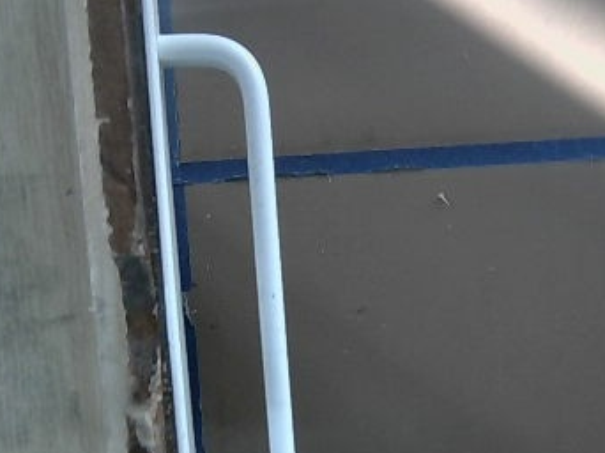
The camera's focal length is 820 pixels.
<question>Length of the straight line joining the spot at pixel [425, 39] and the spot at pixel [510, 418] (m)? Roughly is fine.</question>
<answer>0.17 m</answer>
<question>Along the viewing direction, how far away is the spot at pixel [126, 400] (m)? Roughly is fine.</question>
<answer>0.21 m</answer>
<question>Which sits further from the lens, the spot at pixel [425, 39] or the spot at pixel [262, 137]?</question>
<answer>the spot at pixel [425, 39]</answer>
<question>Estimate the camera's range to the spot at pixel [510, 418]. [m] Roughly is fine.</question>
<answer>0.37 m</answer>
<question>Looking at this photo, what's the depth of the spot at pixel [214, 11] (m)? Roughly is fine.</question>
<answer>0.38 m</answer>
<question>I want to know how far the spot at pixel [566, 264] is from the spot at pixel [262, 137]. [m] Roughly is fine.</question>
<answer>0.19 m</answer>
<question>What depth would a depth sensor at the camera report for the spot at pixel [299, 315] (m)? Roughly is fine.</question>
<answer>0.37 m</answer>
